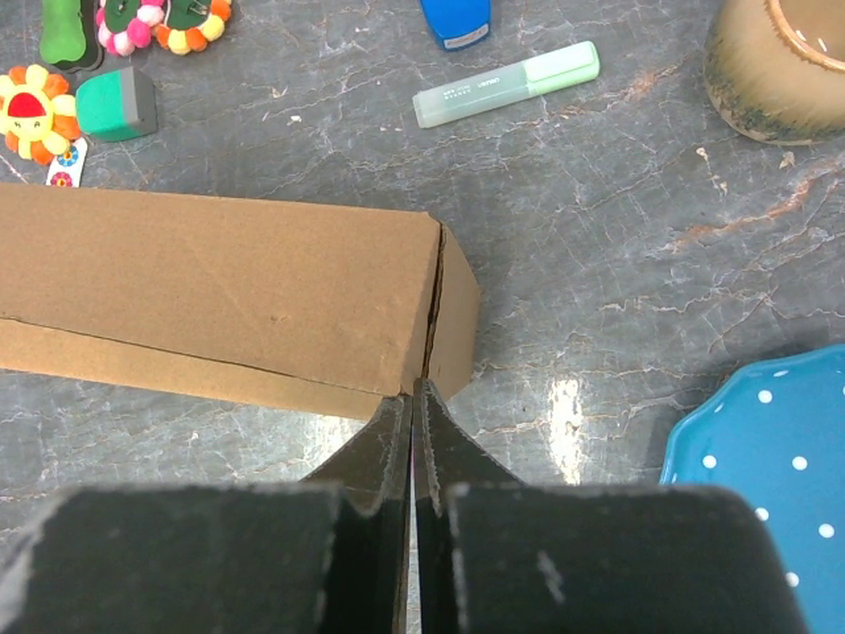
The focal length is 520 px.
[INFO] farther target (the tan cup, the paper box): The tan cup
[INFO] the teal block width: 56 mm
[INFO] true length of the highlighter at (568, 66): 115 mm
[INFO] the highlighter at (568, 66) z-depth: 315 mm
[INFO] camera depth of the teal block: 363 mm
